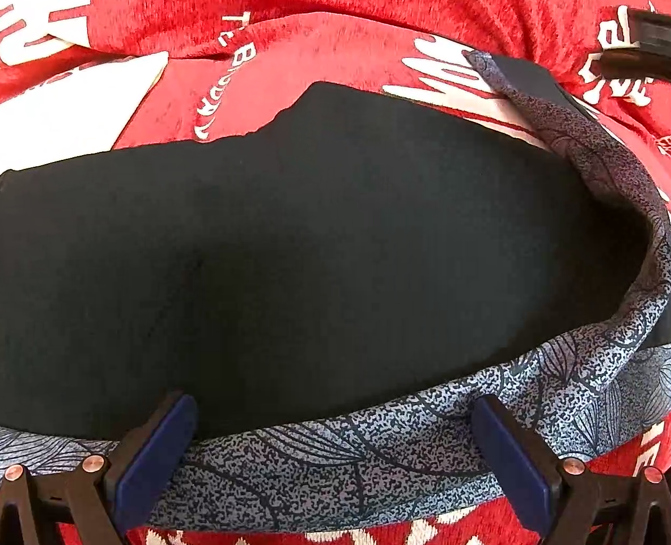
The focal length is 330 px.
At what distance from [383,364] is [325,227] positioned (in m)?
0.059

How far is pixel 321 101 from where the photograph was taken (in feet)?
0.520

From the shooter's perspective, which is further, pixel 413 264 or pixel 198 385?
pixel 413 264

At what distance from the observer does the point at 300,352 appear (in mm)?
112

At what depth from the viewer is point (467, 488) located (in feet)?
0.312

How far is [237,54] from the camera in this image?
304 millimetres

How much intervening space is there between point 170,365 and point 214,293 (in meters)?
0.032

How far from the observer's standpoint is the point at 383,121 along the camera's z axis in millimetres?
154

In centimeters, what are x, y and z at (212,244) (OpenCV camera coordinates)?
(-5.1, -1.2, 12.8)

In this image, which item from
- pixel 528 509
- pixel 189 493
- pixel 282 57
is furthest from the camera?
pixel 282 57

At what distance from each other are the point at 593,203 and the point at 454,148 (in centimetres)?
11.1

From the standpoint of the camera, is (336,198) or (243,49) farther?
(243,49)

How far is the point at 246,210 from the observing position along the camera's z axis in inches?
5.32

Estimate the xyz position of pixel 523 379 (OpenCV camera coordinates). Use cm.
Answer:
(7.7, 4.2, 11.3)

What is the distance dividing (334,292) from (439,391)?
0.176ft

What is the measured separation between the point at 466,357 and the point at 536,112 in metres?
0.233

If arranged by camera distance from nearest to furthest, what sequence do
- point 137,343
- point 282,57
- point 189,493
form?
point 189,493 → point 137,343 → point 282,57

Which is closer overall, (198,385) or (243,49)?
(198,385)

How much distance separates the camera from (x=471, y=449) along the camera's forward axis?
0.100 m

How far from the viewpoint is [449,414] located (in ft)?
0.349

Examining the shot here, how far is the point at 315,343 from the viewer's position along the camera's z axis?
114 mm

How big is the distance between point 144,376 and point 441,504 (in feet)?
0.403

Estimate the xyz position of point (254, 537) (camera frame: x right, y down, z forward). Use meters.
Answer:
(-0.034, 0.110, 0.101)
